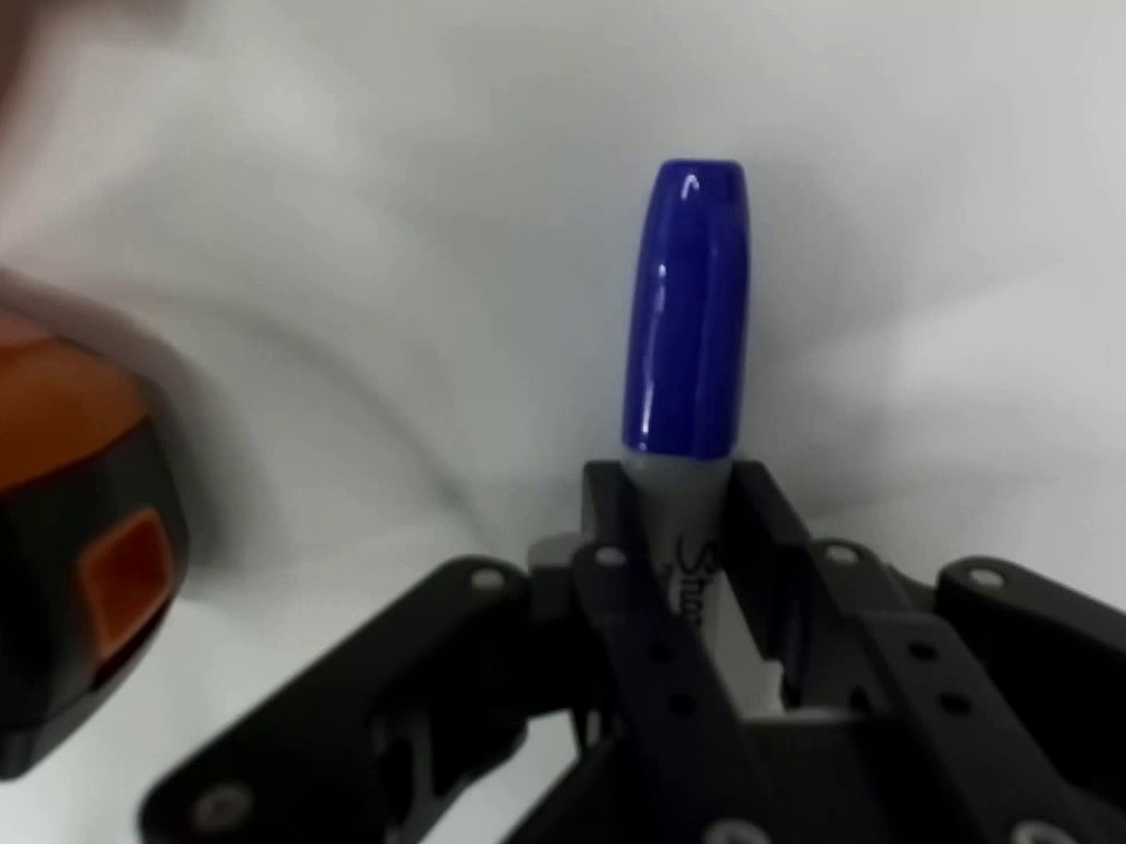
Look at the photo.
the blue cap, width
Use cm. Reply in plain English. Measured across, the blue cap comes to 1.8 centimeters.
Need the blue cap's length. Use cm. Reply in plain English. The real-world length of the blue cap comes to approximately 4.9 centimeters.
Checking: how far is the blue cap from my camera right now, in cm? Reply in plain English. Judging by eye, the blue cap is 14.4 centimeters from the camera.
